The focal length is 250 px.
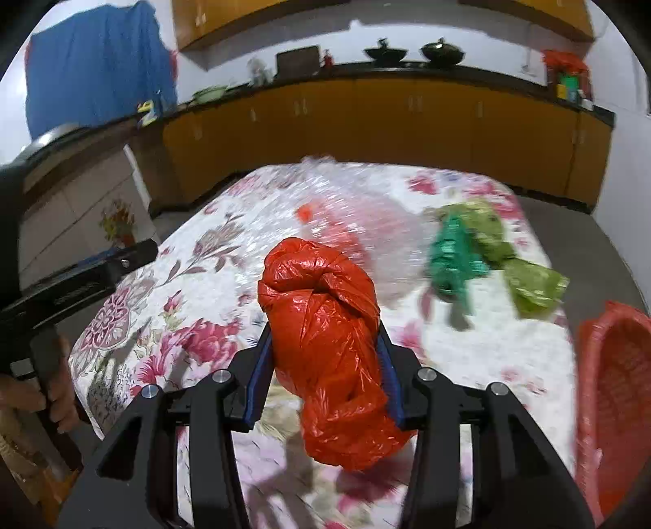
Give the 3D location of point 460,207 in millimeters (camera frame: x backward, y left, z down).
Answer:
(-282, -173, -73)

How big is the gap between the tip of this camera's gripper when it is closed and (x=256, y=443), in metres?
0.094

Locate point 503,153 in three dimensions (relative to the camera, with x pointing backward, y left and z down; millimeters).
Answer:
(-1178, -1127, -705)

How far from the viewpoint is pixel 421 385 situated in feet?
0.228

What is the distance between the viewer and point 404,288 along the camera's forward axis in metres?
0.221

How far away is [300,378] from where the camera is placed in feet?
0.312

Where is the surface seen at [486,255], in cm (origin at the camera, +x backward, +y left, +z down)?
(-22.3, -16.7, -1.0)

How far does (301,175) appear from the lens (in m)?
0.460

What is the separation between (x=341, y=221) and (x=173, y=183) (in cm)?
181.2

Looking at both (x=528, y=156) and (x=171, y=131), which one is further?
(x=171, y=131)

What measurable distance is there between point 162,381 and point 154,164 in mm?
1919

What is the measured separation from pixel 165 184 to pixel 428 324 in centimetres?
200.8

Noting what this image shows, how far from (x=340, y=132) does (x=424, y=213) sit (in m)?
1.437

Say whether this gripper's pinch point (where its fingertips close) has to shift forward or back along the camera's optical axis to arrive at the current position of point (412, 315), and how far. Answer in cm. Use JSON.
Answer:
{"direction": "forward", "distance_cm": 6.8}

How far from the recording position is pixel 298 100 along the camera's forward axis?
143.3cm

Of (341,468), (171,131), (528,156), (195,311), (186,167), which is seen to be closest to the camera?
(341,468)

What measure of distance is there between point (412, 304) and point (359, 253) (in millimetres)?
64

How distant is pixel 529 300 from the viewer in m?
0.167

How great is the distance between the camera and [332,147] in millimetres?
1593

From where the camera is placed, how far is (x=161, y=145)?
1.322m

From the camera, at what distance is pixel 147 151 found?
1391mm

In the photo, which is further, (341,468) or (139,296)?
(139,296)

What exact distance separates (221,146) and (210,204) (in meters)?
1.721

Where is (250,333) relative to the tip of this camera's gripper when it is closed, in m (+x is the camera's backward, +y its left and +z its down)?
(-0.075, 0.065, 0.023)

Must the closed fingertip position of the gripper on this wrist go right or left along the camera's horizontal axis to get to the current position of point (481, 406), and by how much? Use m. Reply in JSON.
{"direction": "right", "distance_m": 0.050}

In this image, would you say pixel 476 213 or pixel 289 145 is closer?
pixel 476 213

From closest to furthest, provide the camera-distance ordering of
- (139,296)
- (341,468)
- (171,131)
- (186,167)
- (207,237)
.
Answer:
(341,468) < (139,296) < (207,237) < (171,131) < (186,167)
